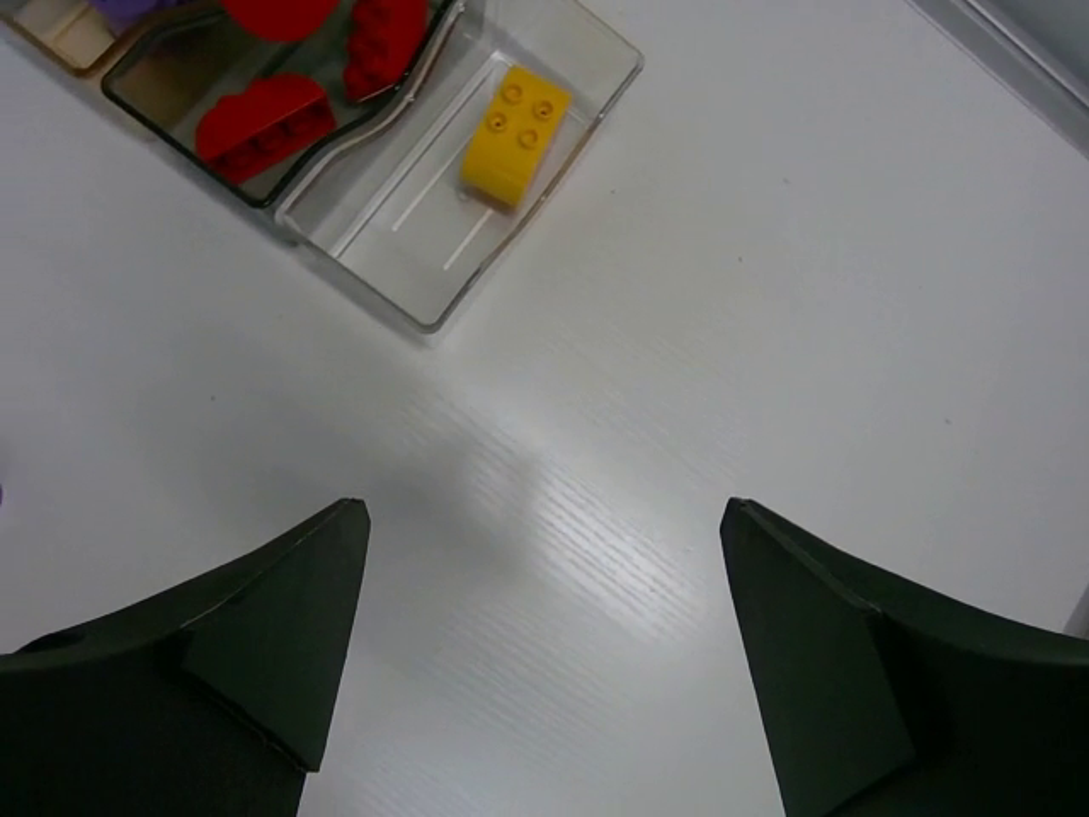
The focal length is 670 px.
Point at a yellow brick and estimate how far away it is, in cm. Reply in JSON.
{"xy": [523, 118], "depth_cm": 30.9}
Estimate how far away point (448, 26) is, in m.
0.292
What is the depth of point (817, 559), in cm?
10.4
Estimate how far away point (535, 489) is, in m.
0.341
